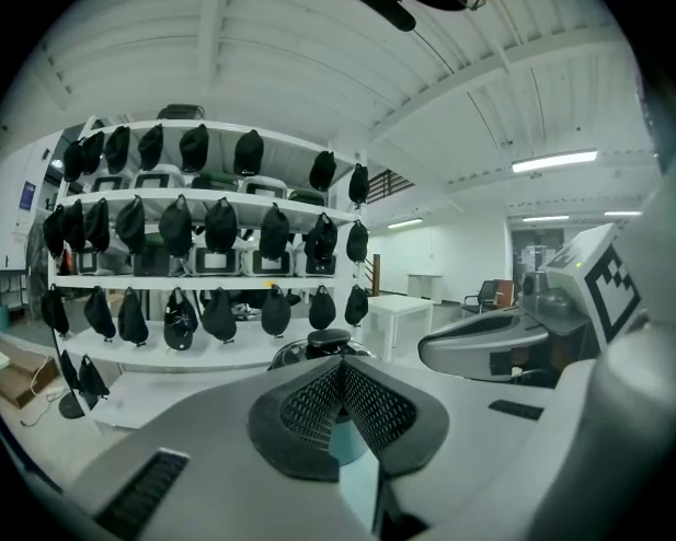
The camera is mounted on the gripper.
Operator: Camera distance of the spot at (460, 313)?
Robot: 322.6cm
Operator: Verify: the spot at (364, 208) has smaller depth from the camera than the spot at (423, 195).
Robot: yes
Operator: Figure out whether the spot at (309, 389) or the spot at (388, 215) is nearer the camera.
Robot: the spot at (309, 389)
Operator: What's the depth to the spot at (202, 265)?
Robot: 78.8cm
